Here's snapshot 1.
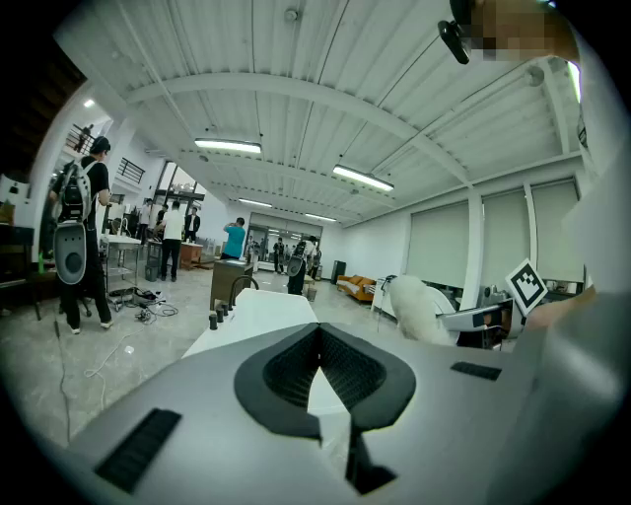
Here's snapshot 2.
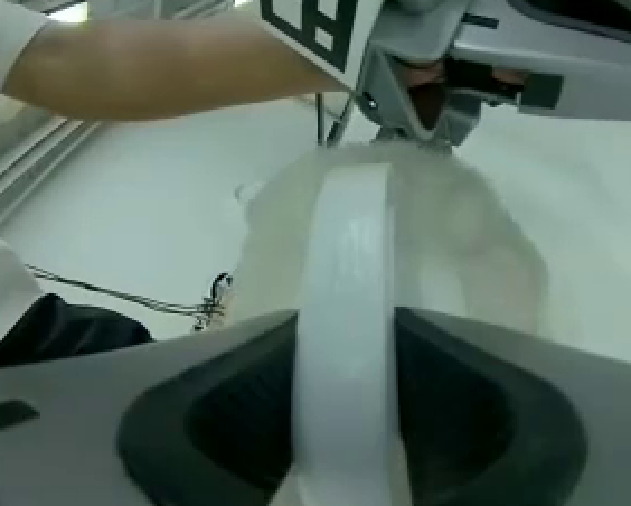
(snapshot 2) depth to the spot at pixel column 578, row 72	8 cm
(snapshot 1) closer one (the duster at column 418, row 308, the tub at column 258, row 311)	the duster
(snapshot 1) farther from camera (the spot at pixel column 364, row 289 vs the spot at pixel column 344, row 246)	the spot at pixel column 344, row 246
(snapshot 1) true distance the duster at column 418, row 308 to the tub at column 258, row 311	121 cm
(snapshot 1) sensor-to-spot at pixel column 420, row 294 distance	21 cm
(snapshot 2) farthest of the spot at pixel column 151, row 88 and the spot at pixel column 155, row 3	the spot at pixel column 155, row 3
